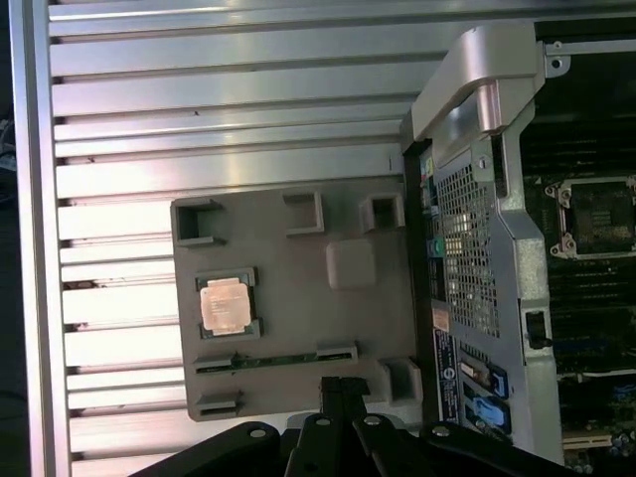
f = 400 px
Camera-wise, point (559, 444) or the empty socket @ (596, 213), which is closer? Use a full sentence.
=> Between point (559, 444) and the empty socket @ (596, 213), the one that comes first in depth is point (559, 444).
Depth to point (633, 355), please. Use centimetres. Use a full sentence.
=> From where the picture was taken, point (633, 355) is about 35.6 centimetres away.
Work out how far the cpu @ (227, 303) is from the camera's viewpoint. Use centimetres. Use a full sentence.
=> By my estimate, the cpu @ (227, 303) is 35.0 centimetres from the camera.
